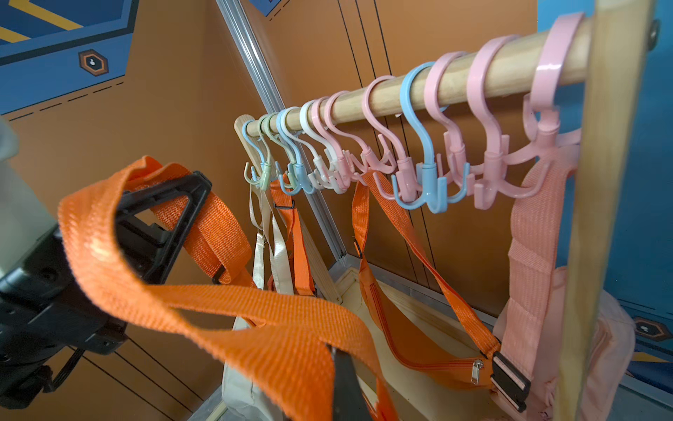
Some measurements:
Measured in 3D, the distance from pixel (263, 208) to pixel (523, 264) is 43.0 centimetres.
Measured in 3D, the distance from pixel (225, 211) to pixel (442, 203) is 17.6 centimetres.
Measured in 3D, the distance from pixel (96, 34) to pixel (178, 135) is 21.7 centimetres.
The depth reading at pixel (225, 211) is 18.0 centimetres.
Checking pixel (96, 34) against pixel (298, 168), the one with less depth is pixel (298, 168).
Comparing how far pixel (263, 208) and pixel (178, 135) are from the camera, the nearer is pixel (263, 208).
